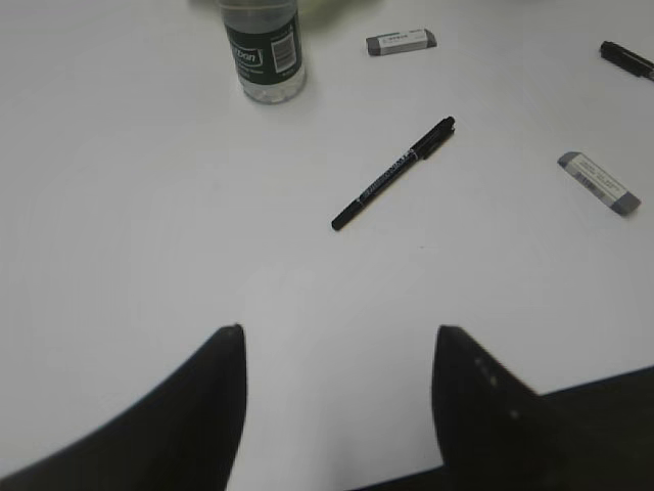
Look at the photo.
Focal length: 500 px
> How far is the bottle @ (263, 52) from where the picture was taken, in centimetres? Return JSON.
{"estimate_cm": 39}
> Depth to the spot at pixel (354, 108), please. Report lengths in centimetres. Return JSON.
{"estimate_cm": 43}
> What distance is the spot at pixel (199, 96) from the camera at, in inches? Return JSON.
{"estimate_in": 18}
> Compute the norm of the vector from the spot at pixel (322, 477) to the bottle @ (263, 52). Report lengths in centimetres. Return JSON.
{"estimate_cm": 30}
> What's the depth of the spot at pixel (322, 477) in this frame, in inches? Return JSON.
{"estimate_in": 12}
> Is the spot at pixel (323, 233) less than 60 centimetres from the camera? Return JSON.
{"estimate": true}
